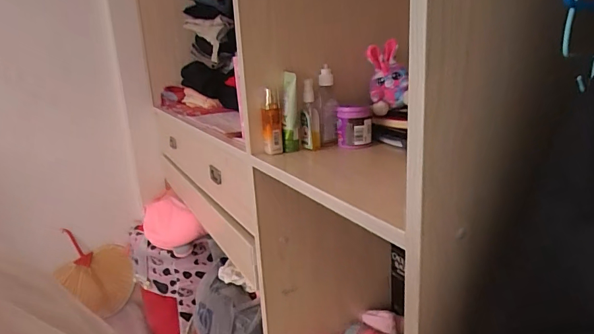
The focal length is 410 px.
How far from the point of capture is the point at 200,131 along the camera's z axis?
101.4cm

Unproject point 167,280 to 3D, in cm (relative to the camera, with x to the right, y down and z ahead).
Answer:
(-44.5, 38.9, 140.5)

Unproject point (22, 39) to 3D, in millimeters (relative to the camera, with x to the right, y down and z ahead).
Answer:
(-789, -367, 1174)

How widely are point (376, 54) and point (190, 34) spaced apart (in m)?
0.871

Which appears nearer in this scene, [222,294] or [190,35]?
[222,294]

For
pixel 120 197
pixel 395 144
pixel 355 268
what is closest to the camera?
pixel 395 144

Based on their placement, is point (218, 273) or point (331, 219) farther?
point (218, 273)

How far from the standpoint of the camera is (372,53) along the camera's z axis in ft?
2.572

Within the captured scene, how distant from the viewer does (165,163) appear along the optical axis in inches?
63.48

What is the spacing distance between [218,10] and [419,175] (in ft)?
3.310

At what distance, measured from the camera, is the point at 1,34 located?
3.760 ft

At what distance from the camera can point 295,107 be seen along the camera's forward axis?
29.70 inches

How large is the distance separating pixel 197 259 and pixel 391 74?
0.912 m

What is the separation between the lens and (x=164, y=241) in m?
1.340

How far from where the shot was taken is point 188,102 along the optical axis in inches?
56.92

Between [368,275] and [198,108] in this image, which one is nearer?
[368,275]

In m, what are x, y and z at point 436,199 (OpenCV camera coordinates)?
(0.141, 0.033, 0.413)

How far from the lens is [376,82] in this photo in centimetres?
79.7

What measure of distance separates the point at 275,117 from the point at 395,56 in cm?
25.8

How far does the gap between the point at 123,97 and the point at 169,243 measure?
2.101 feet

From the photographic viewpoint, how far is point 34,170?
130.3cm

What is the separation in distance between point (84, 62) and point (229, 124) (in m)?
0.830

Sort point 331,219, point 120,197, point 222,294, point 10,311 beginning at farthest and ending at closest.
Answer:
point 120,197 → point 222,294 → point 331,219 → point 10,311
